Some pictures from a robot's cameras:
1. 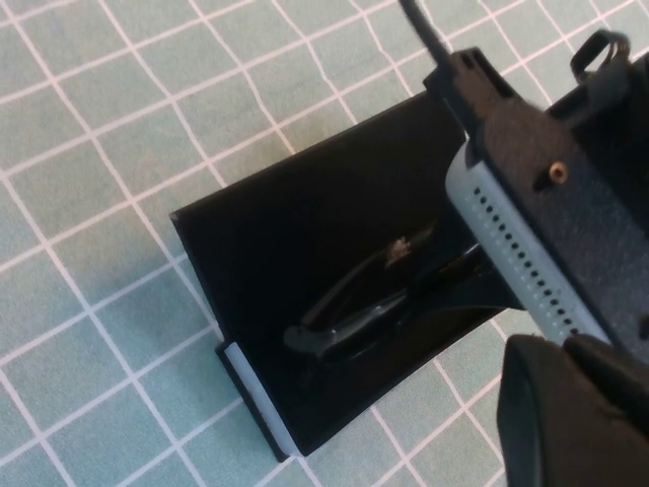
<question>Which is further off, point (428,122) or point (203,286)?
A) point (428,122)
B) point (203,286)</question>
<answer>A)</answer>
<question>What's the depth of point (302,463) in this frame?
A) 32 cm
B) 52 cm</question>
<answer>A)</answer>
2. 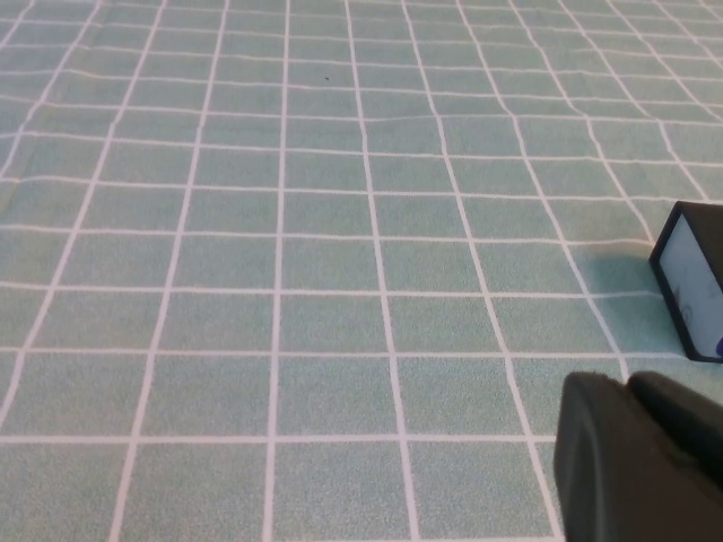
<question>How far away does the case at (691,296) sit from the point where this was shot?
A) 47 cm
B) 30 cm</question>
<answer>B)</answer>
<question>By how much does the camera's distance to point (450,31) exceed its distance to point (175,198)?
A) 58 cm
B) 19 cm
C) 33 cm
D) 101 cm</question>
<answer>B)</answer>
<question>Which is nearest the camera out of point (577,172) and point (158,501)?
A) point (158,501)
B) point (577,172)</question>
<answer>A)</answer>
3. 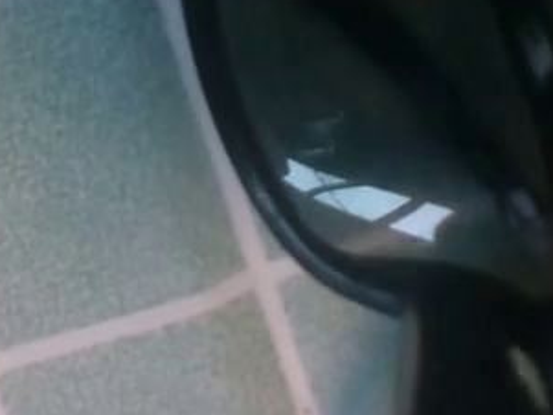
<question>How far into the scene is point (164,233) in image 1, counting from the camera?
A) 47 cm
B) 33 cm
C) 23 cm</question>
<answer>B)</answer>
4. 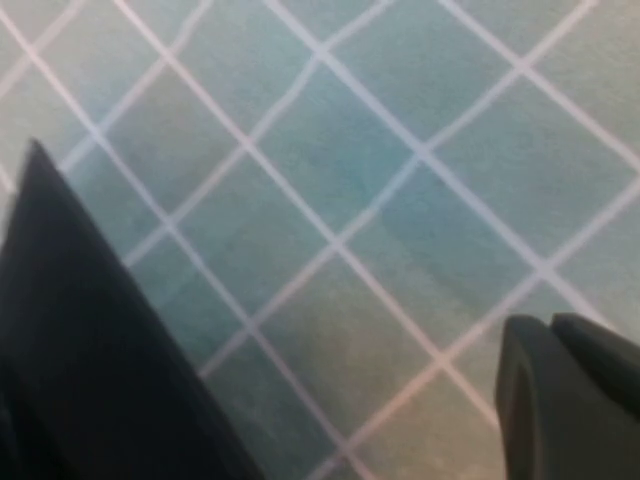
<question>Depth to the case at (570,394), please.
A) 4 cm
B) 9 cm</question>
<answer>B)</answer>
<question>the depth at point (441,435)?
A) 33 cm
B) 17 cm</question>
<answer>B)</answer>
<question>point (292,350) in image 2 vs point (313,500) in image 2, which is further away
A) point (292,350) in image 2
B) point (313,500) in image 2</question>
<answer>A)</answer>
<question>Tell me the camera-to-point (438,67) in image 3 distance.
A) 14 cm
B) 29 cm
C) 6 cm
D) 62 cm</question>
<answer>A)</answer>
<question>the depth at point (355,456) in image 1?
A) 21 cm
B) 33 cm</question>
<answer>B)</answer>
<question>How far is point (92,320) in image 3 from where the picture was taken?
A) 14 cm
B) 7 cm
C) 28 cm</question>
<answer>A)</answer>
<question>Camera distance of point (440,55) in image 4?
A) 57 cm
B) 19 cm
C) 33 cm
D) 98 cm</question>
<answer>B)</answer>
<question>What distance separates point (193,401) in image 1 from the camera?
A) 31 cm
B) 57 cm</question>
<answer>A)</answer>
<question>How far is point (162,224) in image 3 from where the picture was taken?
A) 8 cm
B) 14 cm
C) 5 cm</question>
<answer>B)</answer>
